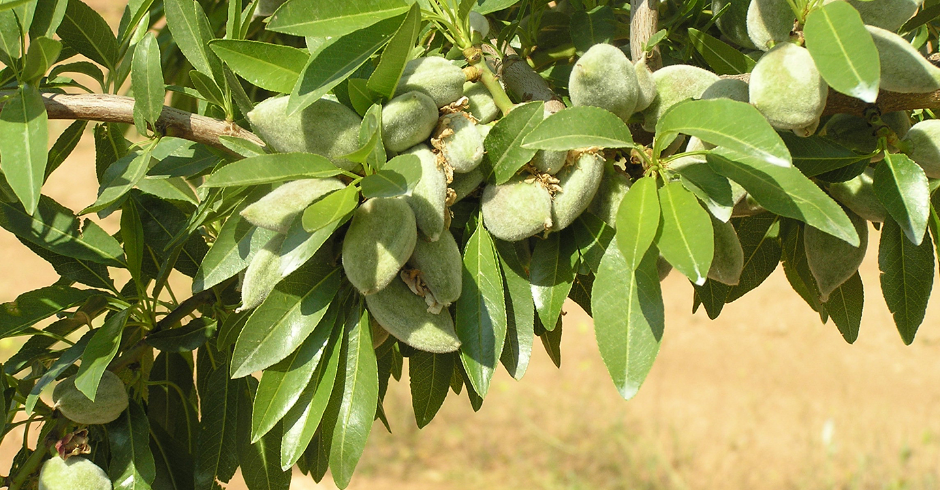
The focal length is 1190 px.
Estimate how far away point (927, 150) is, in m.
0.410
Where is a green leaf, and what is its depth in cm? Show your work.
Position in the image: (356, 398)
Edges: (344, 486), (361, 304)
Apparent span = sqrt((361 - 344)^2 + (486 - 304)^2) = 183 px
Real span: about 6.3 cm
Distance = focal length * real span / apparent span = 1190 * 6.3 / 183 = 41.0 cm
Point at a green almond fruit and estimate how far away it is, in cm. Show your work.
Position in the image: (309, 129)
Edges: (247, 115), (358, 139)
Apparent span = sqrt((358 - 247)^2 + (139 - 115)^2) = 114 px
Real span: about 3.7 cm
Distance = focal length * real span / apparent span = 1190 * 3.7 / 114 = 38.6 cm
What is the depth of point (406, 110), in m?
0.383
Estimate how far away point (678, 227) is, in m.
0.373
